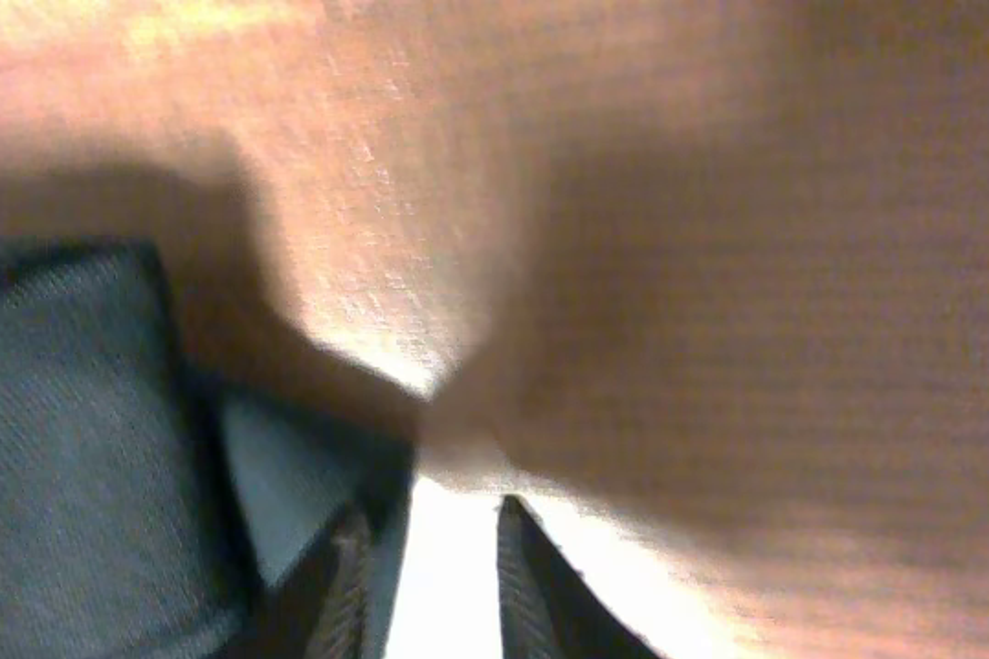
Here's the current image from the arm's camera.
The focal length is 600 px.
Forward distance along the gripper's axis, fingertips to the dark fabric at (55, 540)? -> 0.4 inches
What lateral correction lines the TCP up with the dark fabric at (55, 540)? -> left: 2.7 inches
